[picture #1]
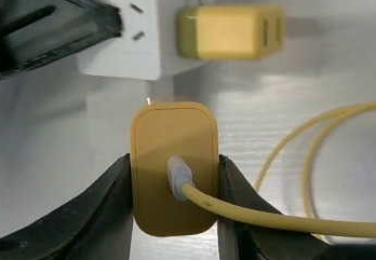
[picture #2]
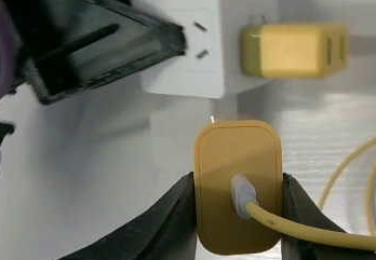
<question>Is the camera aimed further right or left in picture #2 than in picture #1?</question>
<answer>left</answer>
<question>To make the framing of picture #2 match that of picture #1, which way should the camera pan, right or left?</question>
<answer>right</answer>
